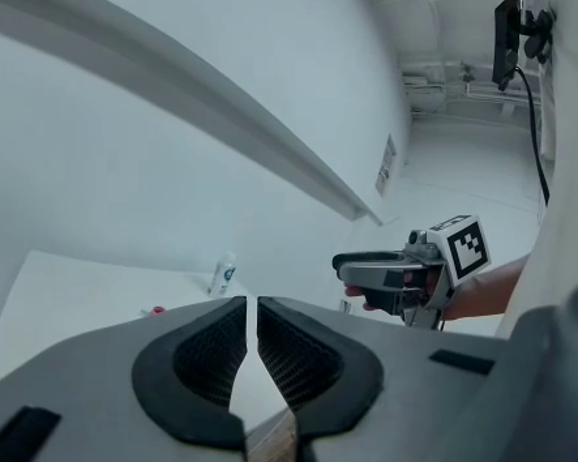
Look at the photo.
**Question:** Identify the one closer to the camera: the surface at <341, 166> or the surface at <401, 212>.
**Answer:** The surface at <341, 166>.

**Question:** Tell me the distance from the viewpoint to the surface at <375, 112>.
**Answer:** 1.37 metres.

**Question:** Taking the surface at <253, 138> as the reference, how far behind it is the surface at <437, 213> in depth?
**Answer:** 1.32 metres.

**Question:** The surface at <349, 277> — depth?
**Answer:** 0.23 metres.

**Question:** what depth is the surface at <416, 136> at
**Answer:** 2.34 metres.

